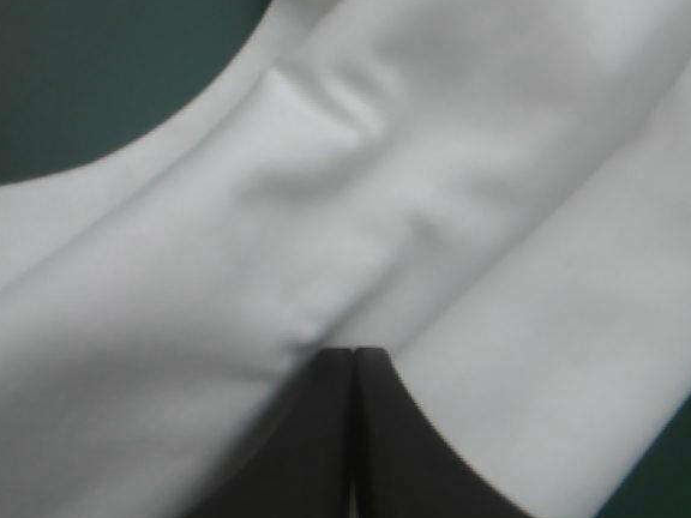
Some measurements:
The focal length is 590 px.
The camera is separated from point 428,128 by twelve centimetres.
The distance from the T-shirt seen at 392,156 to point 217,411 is six centimetres.
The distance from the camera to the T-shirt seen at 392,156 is twelve centimetres.
